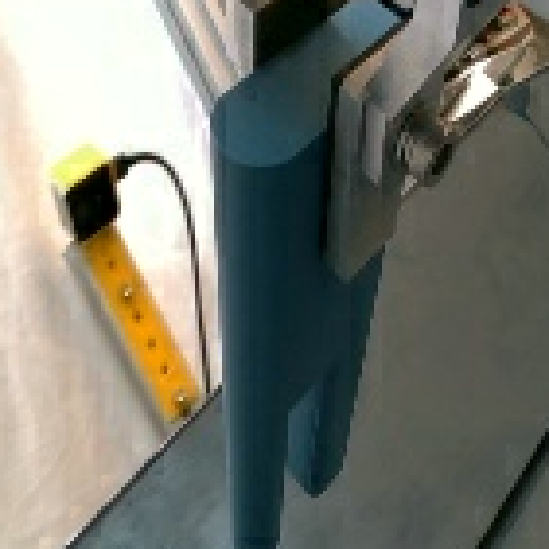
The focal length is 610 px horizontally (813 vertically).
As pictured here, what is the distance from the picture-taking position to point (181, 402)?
515 mm

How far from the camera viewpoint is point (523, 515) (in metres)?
0.41

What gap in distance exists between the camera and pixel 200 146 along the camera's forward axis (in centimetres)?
60.0

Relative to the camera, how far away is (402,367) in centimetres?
48.1

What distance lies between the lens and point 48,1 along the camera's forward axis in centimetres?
55.5

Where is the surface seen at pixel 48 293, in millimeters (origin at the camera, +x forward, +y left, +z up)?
(512, 190, -13)

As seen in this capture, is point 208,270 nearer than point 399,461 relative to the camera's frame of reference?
No

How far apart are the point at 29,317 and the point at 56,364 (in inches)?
1.42

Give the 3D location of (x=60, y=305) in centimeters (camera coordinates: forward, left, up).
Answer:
(51.7, 18.2, -2.0)

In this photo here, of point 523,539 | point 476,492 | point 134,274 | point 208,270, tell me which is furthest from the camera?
point 208,270

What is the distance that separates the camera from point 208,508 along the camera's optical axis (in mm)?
421

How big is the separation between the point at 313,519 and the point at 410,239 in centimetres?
23.4

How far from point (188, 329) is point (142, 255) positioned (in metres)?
0.07

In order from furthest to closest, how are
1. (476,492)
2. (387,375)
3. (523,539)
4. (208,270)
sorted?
1. (208,270)
2. (387,375)
3. (476,492)
4. (523,539)

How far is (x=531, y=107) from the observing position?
0.66 meters

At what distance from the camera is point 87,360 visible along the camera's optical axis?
1.732 feet

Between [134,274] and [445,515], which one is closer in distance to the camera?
[445,515]

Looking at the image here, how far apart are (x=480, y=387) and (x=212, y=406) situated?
208mm

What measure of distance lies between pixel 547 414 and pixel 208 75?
37.2 cm

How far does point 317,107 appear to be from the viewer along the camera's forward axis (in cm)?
12.0

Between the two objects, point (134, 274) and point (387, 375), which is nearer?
point (387, 375)

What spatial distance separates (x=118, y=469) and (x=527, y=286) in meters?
0.38

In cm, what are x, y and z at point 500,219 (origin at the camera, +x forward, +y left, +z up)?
(57.3, -21.2, 3.8)
